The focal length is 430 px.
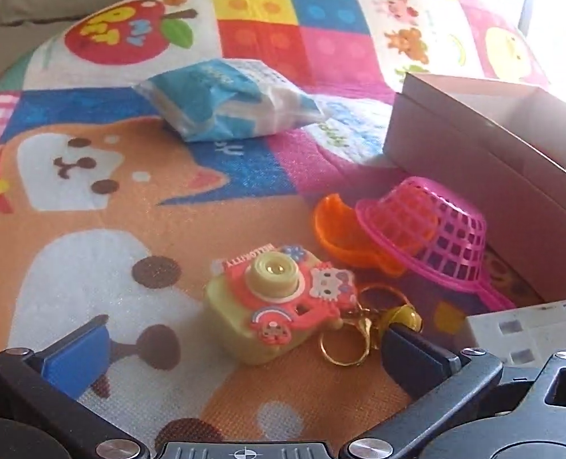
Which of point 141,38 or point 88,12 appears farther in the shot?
point 88,12

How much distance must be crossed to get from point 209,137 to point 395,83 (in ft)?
0.97

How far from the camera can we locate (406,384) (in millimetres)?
118

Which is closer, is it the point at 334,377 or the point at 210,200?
the point at 334,377

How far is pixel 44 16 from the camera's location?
933mm

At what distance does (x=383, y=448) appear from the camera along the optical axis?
0.210 feet

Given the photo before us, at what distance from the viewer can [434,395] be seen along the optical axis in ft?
0.26

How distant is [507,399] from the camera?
0.09m

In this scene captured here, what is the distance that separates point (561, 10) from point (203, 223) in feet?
9.67

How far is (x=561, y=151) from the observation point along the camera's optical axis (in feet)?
1.17

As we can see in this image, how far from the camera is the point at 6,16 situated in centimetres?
89.6

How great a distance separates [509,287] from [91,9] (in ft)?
3.82

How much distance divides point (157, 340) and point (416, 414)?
0.12 metres

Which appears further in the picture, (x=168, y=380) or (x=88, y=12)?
(x=88, y=12)

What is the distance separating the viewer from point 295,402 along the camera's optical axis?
0.15 metres

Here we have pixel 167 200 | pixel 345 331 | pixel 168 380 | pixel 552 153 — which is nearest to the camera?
pixel 168 380

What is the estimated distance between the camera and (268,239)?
0.22m

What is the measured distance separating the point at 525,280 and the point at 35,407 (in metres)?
0.25

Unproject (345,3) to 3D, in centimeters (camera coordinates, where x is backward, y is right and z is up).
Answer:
(-50.2, 8.7, 29.4)

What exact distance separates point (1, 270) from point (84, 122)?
0.571ft

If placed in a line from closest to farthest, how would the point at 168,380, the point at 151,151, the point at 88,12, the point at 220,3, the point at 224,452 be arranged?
1. the point at 224,452
2. the point at 168,380
3. the point at 151,151
4. the point at 220,3
5. the point at 88,12

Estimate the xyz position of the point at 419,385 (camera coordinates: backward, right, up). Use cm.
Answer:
(-11.0, 3.9, -4.4)

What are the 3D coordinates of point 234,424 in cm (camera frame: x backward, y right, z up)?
(-13.8, -1.6, -6.8)
